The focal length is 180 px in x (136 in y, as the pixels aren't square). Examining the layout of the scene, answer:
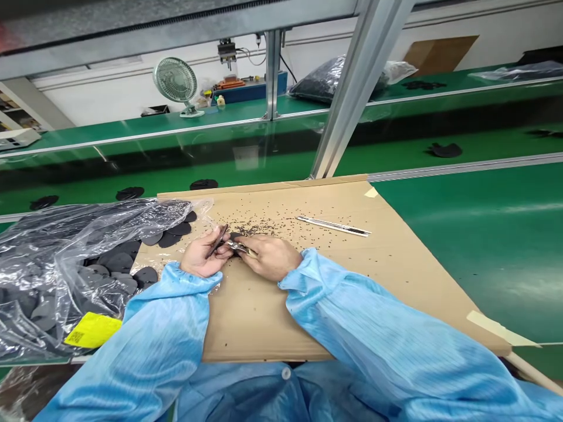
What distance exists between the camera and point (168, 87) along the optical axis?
78.0cm

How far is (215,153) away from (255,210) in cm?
115.0

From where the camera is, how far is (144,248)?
0.34 m

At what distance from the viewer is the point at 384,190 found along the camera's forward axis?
51.8cm

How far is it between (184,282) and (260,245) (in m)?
0.13

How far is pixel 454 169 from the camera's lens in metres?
0.57

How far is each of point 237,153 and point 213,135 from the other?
0.763 feet

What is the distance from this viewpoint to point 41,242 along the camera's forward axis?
0.28m

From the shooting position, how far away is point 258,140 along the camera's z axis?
60.79 inches

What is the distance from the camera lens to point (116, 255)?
0.31 m

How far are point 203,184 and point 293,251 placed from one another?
377 millimetres

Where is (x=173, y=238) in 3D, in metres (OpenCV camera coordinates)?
(-0.242, 0.083, 0.372)

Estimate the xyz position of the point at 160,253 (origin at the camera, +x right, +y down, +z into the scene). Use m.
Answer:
(-0.256, 0.123, 0.344)

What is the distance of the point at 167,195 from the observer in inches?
17.70

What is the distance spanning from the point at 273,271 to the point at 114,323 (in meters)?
0.27

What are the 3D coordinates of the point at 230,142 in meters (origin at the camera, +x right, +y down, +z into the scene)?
(-0.376, -0.681, 1.331)

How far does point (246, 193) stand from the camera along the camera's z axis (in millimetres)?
483
